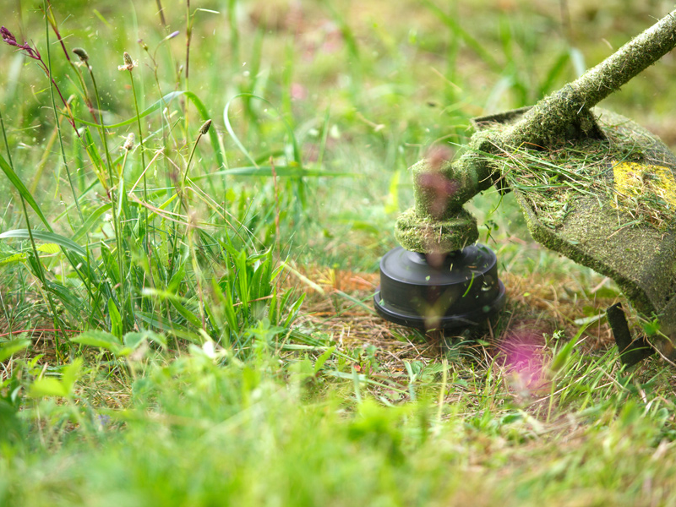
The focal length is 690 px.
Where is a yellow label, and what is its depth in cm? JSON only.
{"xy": [646, 182], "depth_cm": 64.6}
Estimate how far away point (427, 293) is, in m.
0.700
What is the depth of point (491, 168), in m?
0.671
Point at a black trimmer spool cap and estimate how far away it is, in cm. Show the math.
Location: (440, 288)
Edges: (374, 295), (503, 285)
Size in the image = √((503 - 374)² + (295 - 285)²) = 129 px
Real size ≈ 13.2 cm
Depth = focal length · real size / size in the image = 690 · 13.2 / 129 = 70.6 cm
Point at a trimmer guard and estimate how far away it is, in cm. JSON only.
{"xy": [626, 223], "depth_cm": 61.3}
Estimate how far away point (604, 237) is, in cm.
60.5
